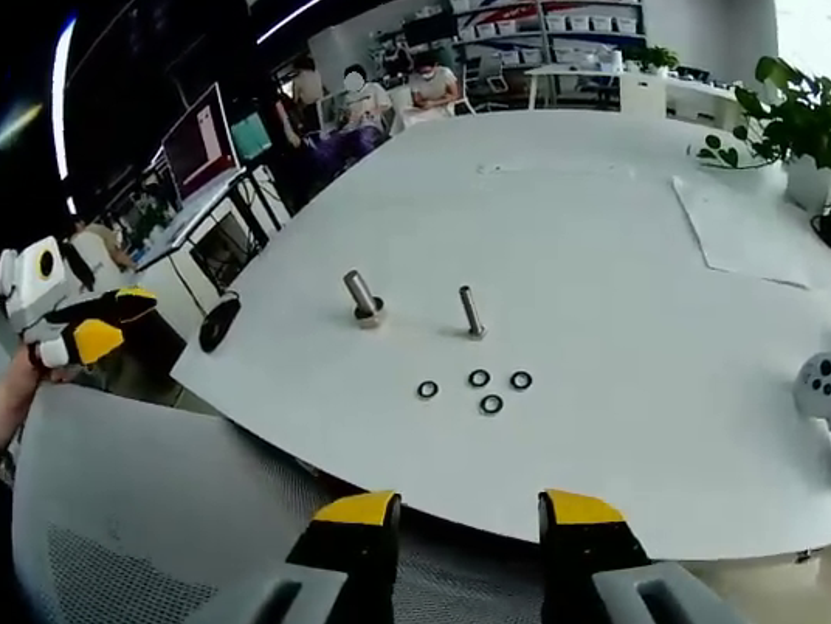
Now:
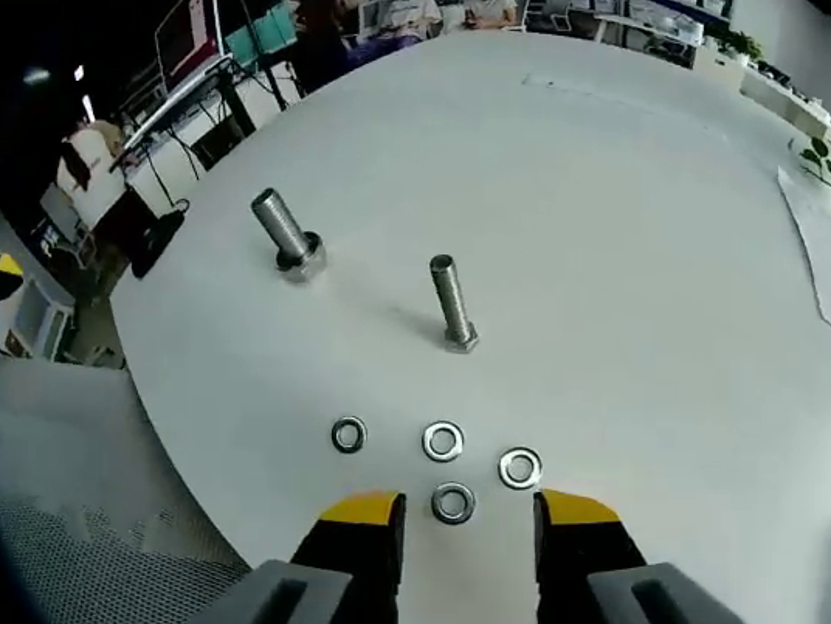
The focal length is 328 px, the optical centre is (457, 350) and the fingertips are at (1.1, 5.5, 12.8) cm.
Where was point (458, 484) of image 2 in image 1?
[491, 394]
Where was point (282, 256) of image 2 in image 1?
[360, 311]
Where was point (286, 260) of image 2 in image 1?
[363, 313]
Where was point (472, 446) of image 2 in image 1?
[497, 376]
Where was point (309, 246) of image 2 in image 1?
[377, 304]
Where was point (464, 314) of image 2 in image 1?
[477, 318]
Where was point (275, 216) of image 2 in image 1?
[358, 287]
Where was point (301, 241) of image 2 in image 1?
[372, 302]
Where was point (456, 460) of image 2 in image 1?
[489, 384]
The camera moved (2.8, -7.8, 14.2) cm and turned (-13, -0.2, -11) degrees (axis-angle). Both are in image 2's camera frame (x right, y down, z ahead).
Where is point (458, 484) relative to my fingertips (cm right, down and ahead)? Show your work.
Match in image 1: (491, 394)
Lens distortion: small
Corrected for the turn = (491, 394) rotated by (13, 0.2, 11) degrees = (490, 325)
Shift in y = 325 - 484 = -159 px
Pixels from centre = 325 - 350 = -25 px
Depth = (focal length * move down - pixels from centre * move ahead) / shift = (328 * (-7.8) - (-25) * 14.2) / (-159) = (-2558.4 - (-355)) / (-159) = -2203.4 / (-159) = 13.9 cm
Right of the camera ≈ 0.1 cm
Down from the camera ≈ 6.0 cm
From the fingertips = (right, down, depth) - fingertips = (0.1, 6.0, 13.9) - (1.1, 5.5, 12.8) = (-1.0, 0.5, 1.1) cm
Between the fingers? maybe
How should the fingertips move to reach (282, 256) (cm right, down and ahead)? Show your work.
Match in image 1: (360, 311)
Lens distortion: too large to triangulate
Depth by eye ≈ 19.3 cm
Right of the camera ≈ -11.8 cm
Down from the camera ≈ -6.3 cm
From the fingertips = (right, down, depth) - fingertips = (-11.8, -6.3, 19.3) - (1.1, 5.5, 12.8) = (-12.9, -11.8, 6.5) cm
Between the fingers? no
